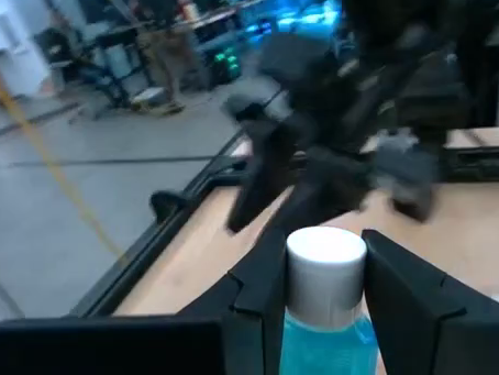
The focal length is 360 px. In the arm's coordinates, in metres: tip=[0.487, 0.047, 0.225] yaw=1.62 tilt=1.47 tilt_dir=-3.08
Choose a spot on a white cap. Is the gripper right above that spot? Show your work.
White cap: at (324, 264)
Going straight down, the gripper lands at: (324, 242)
Error right in the picture ≈ -0.001 m
Error up in the picture ≈ -0.019 m
Picture right, in the arm's axes = (cos(yaw), sin(yaw)) = (cos(1.62), sin(1.62)) = (-0.049, 0.999)
Picture up, in the arm's axes = (-sin(yaw), cos(yaw)) = (-0.999, -0.049)
Move = error right × picture right + error up × picture up = -0.001 × (-0.049, 0.999) + (-0.019) × (-0.999, -0.049) = (0.019, 0.000) m
Goal = tip + move = (0.487, 0.047) + (0.019, 0.000) = (0.506, 0.047) m
Distance to move = √(0.019² + 0.000²) = 0.019 m
Lined up (within 0.02 m)? 0.019 < 0.02, so yes
